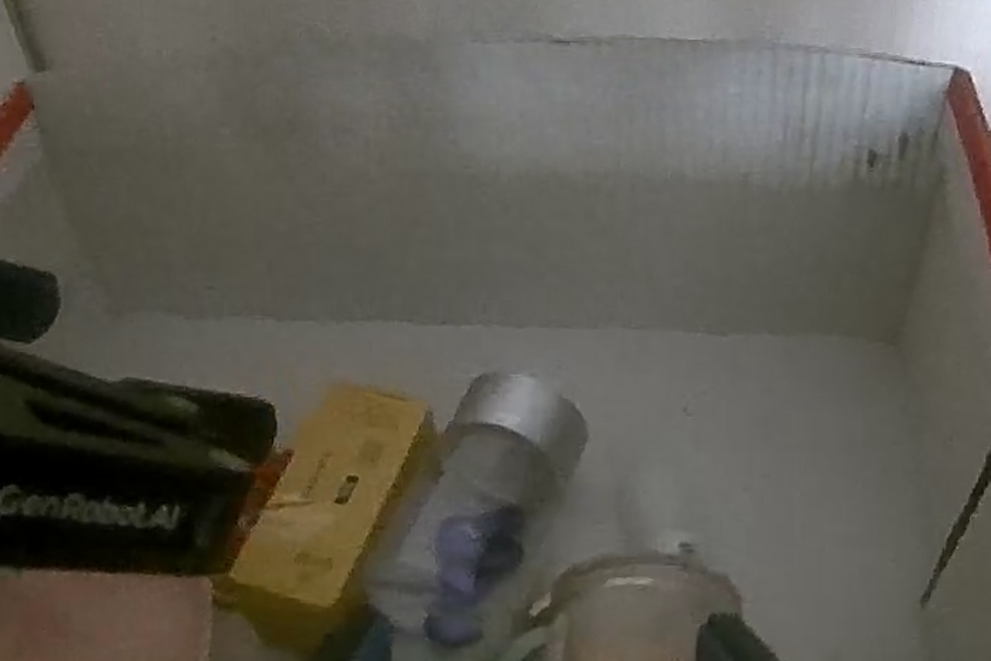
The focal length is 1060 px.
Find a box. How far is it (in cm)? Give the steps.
Location: (360, 448)
Opposite edges: (265, 638), (389, 393)
Size in the image = √((389 - 265)² + (638 - 393)²) = 275 px
Real size ≈ 7.6 cm
Depth = focal length × real size / size in the image = 1060 × 7.6 / 275 = 29.3 cm
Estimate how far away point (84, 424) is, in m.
0.144
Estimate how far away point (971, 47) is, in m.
1.089
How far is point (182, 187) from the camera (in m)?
0.319
